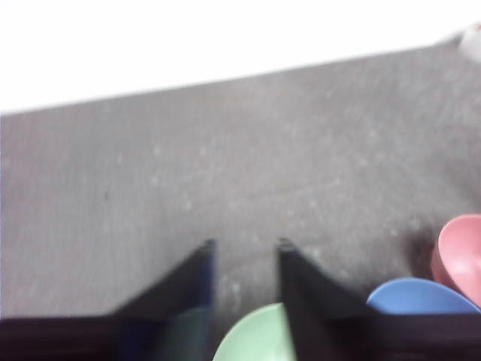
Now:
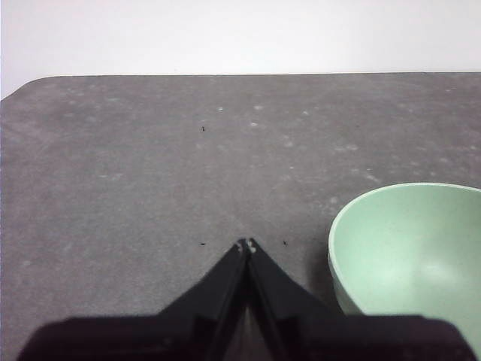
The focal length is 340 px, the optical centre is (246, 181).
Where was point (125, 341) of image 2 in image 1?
on the gripper
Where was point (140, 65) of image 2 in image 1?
[23, 100]
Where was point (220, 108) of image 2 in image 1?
[120, 158]
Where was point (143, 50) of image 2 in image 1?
[22, 85]
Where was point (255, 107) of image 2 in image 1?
[154, 151]
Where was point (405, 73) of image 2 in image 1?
[293, 72]
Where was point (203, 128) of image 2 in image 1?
[106, 196]
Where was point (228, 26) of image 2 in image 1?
[112, 51]
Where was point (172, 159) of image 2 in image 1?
[81, 249]
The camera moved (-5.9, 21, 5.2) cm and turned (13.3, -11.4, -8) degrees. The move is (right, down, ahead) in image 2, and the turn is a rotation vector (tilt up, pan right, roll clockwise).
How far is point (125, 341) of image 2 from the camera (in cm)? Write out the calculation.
Match in image 1: it moves with the camera, so can't triangulate
Depth by eye ≈ 5.3 cm
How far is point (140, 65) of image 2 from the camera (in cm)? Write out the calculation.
Match in image 1: (23, 100)
Lens distortion: small
Without the rotation = (23, 100) rotated by (-13.3, 11.4, 8) degrees = (121, 162)
Disparity in y = 162 - 65 = 97 px
Pixels from centre = 162 - 181 = -19 px
Depth = (focal length * move down - pixels from centre * move ahead) / disparity = (340 * 21 - (-19) * 5.2) / 97 = (7140 - (-98.8)) / 97 = 7238.8 / 97 = 74.6 cm
